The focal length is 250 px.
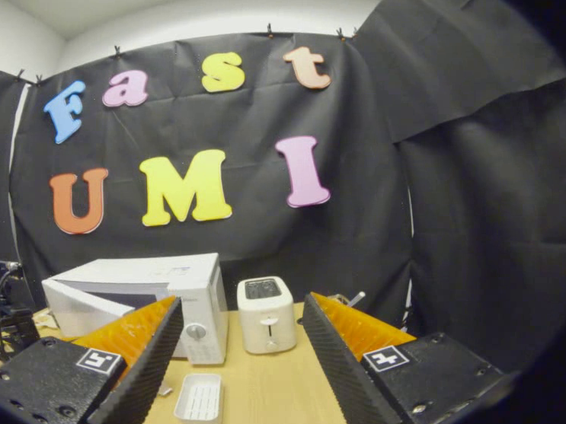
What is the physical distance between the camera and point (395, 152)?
0.950m

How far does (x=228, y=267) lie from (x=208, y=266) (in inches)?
13.04

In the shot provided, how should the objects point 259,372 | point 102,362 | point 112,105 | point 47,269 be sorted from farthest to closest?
point 112,105 → point 47,269 → point 259,372 → point 102,362

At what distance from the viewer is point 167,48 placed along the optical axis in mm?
859

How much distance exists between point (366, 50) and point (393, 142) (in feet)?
1.855

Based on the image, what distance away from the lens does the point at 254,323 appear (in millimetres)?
494

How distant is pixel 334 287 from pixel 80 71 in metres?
1.722

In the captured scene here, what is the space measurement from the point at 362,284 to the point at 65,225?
126.5 cm

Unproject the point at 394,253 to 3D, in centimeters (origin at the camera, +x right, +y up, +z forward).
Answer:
(47.6, -19.8, 94.7)

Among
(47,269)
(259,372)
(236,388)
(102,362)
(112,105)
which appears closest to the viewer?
(102,362)

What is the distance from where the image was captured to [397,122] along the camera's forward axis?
89.0 centimetres

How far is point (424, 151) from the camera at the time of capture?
31.19 inches

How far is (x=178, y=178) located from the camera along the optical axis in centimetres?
87.2

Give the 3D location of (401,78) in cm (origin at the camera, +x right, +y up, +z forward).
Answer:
(52.9, 59.7, 78.2)

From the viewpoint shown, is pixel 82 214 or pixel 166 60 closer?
pixel 82 214

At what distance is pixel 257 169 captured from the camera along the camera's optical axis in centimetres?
91.8

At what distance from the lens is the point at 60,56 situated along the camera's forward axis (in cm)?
90.1

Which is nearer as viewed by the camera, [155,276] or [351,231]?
[155,276]

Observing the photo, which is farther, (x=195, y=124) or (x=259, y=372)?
(x=195, y=124)

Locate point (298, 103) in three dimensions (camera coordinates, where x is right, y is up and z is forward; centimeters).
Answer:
(8.5, 52.0, 94.9)

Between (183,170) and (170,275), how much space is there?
0.543 metres

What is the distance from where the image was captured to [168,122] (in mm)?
872

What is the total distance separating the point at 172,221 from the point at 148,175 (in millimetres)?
237
